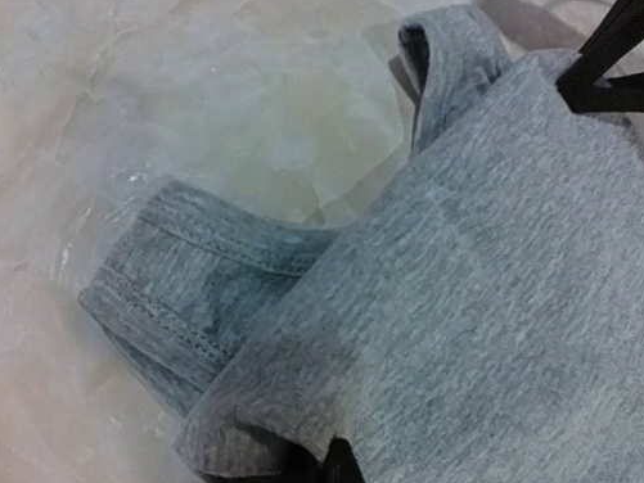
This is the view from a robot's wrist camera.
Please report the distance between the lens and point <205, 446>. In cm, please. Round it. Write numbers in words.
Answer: nine centimetres
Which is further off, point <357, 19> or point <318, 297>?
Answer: point <357, 19>
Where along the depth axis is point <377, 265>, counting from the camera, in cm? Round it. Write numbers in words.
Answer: twelve centimetres
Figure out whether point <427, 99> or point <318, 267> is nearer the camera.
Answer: point <318, 267>
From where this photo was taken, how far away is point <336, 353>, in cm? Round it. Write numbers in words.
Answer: eleven centimetres
